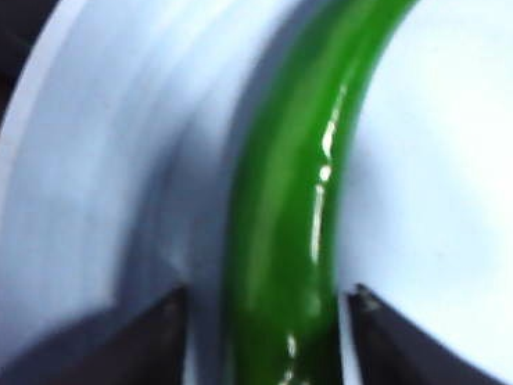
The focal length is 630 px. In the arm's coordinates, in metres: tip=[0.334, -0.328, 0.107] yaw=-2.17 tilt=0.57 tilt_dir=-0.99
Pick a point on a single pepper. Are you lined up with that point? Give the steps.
Single pepper: at (296, 205)
Going straight down, the gripper lands at: (270, 306)
Offset right in the image ≈ 0.002 m
Offset up in the image ≈ 0.020 m
Image right, in the arm's axes = (cos(yaw), sin(yaw)) = (cos(-2.17), sin(-2.17)) = (-0.564, -0.826)
Image up, in the arm's axes = (-sin(yaw), cos(yaw)) = (0.826, -0.564)
Move = offset right · image right + offset up · image up = 0.002 · (-0.564, -0.826) + 0.020 · (0.826, -0.564) = (0.015, -0.013) m
Target = tip + move = (0.334, -0.328) + (0.015, -0.013) = (0.349, -0.341) m
Length of the move = √(0.015² + (-0.013)²) = 0.01985 m
Lined up (within 0.02 m)? 0.01985 < 0.02, so yes
